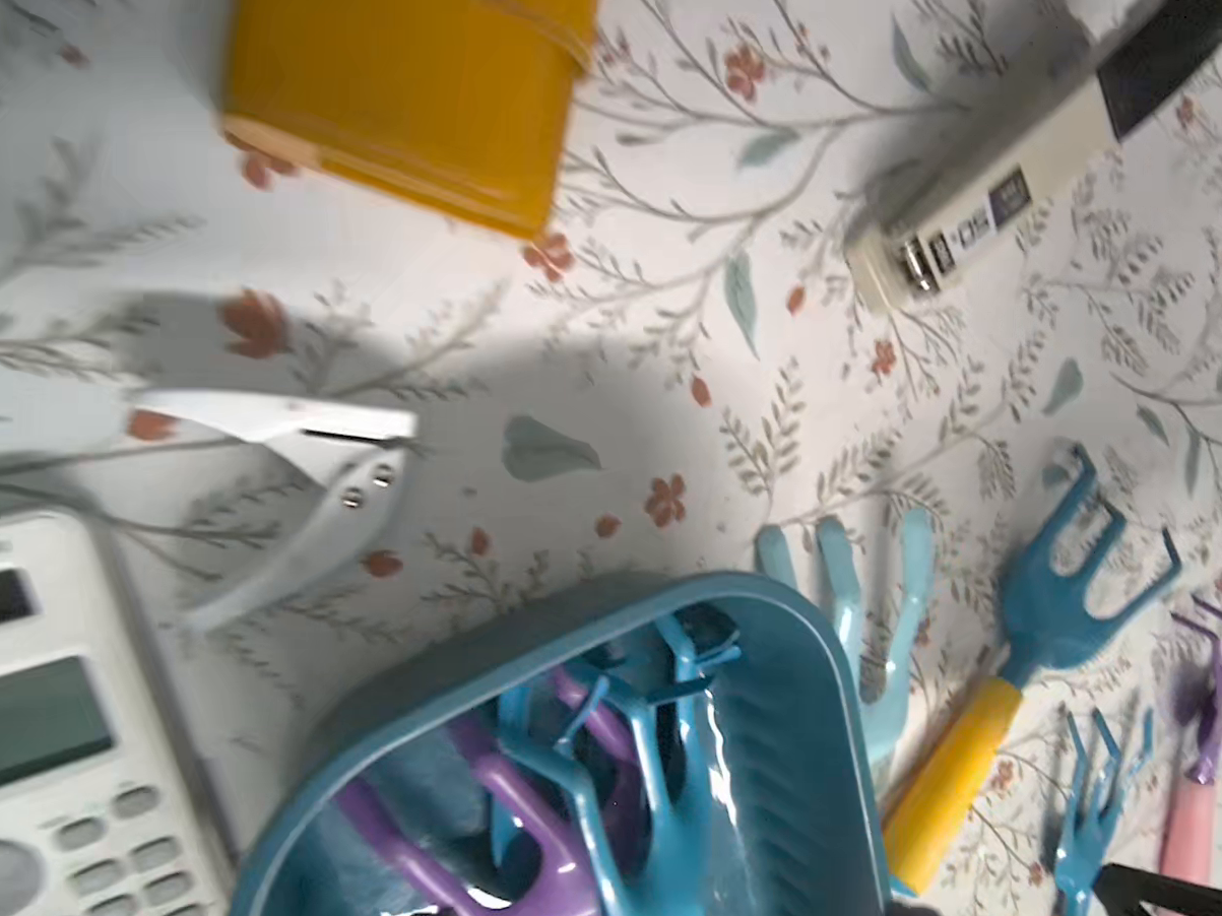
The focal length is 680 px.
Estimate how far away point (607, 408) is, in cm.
21.5
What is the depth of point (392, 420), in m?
0.169
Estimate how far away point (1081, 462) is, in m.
0.329
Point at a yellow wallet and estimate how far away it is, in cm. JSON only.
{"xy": [409, 60], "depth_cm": 15.8}
